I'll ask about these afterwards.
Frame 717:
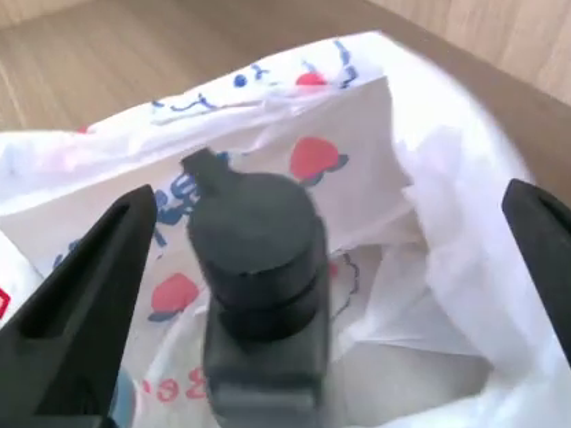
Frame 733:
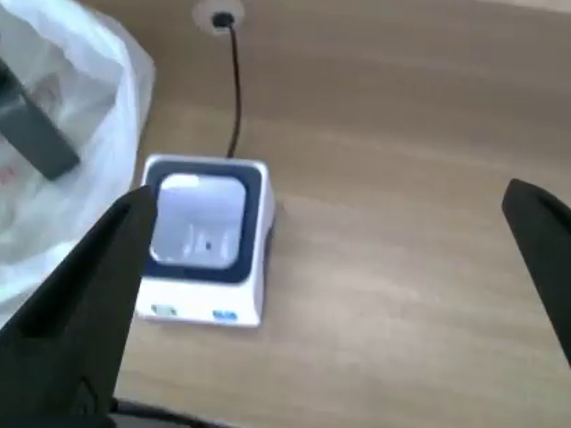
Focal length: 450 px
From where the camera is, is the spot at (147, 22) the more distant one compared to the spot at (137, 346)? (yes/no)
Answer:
yes
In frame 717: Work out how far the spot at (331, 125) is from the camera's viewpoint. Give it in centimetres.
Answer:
Maybe 21.4 centimeters.
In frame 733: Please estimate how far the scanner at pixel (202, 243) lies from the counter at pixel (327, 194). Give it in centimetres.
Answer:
Approximately 14.1 centimeters.
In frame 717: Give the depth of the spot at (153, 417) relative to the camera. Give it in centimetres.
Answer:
Roughly 19.5 centimeters from the viewpoint.
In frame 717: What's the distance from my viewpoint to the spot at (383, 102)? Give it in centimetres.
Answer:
19.8 centimeters from the camera.
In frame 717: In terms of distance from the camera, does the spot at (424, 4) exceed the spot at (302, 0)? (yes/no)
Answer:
no
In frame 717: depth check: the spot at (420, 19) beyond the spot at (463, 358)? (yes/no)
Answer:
yes
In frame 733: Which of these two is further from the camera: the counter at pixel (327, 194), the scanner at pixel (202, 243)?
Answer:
The counter.
